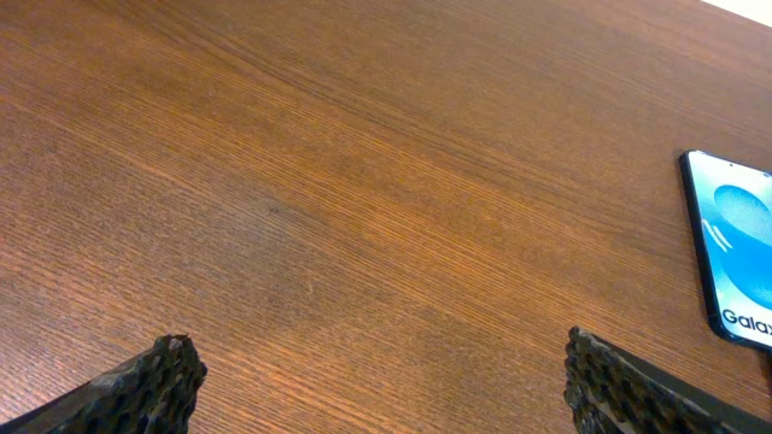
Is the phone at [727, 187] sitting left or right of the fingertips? Right, as far as I can tell.
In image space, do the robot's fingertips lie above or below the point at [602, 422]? The robot's fingertips appear above the point at [602, 422] in the image.
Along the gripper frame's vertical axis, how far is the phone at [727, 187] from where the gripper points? Shift 3.6 cm down.
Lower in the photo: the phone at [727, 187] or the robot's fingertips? The robot's fingertips are lower in the photo.
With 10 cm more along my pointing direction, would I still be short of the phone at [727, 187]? Yes
